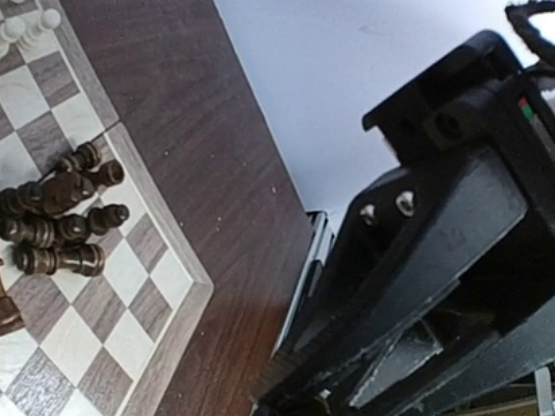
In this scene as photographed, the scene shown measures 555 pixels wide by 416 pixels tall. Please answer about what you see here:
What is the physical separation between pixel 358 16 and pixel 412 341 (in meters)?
0.515

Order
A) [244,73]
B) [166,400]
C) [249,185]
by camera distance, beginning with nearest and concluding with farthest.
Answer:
[166,400]
[249,185]
[244,73]

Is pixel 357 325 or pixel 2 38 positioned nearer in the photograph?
pixel 357 325

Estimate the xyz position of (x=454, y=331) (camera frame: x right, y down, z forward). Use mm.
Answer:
(52, 37, 124)

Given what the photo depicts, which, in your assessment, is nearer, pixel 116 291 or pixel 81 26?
pixel 116 291

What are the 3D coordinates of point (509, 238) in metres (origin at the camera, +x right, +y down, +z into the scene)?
(0.060, 0.008, 0.107)

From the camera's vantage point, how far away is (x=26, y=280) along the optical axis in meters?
0.193

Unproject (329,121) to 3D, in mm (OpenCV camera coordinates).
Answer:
(72, -121, 627)

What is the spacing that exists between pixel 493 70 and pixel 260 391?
0.098 metres

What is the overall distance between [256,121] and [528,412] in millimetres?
2771

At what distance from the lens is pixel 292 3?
1.850 ft

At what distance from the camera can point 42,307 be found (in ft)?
0.646

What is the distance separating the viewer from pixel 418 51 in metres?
0.555

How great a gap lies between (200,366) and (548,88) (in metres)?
0.303

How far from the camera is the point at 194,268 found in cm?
32.4

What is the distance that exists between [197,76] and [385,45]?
0.264 metres

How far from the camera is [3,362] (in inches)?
6.62

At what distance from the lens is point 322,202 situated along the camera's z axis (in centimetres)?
70.0

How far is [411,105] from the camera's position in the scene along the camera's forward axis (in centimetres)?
13.3

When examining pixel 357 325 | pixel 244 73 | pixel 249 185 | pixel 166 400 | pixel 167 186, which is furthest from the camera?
pixel 244 73

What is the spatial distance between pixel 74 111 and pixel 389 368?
8.76 inches

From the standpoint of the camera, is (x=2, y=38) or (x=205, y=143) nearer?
(x=2, y=38)

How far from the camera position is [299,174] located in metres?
0.676
